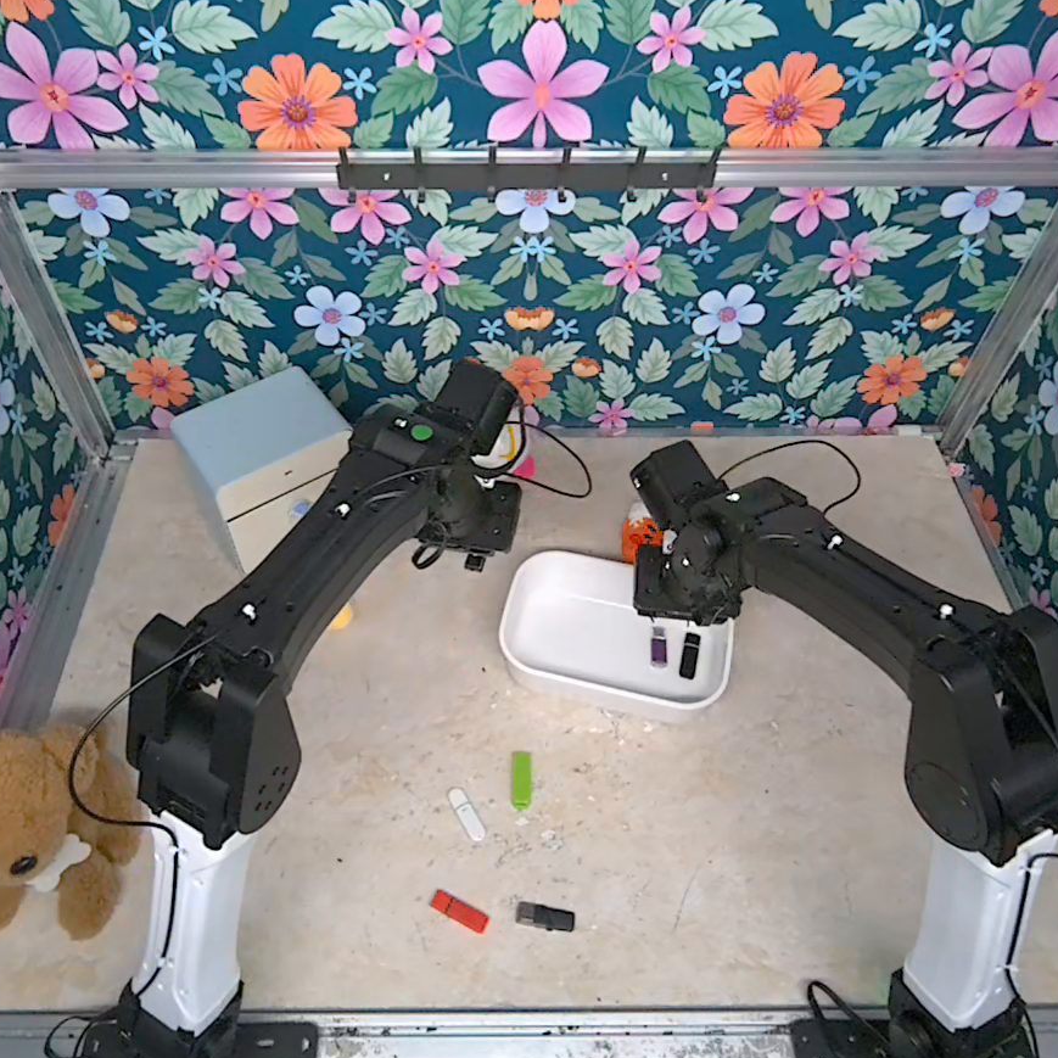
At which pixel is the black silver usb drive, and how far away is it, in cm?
(535, 914), 83.2 cm
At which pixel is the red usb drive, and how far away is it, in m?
(468, 916), 0.836 m
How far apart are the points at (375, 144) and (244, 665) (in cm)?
64.9
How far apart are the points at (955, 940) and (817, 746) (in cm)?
34.7
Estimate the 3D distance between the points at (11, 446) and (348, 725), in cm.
53.7
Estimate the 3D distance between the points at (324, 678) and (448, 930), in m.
0.297
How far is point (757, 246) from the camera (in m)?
1.049
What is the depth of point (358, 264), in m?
1.064
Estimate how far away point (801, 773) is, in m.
0.930
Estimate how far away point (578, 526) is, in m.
1.126
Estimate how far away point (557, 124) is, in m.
0.939
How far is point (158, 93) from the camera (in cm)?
90.3
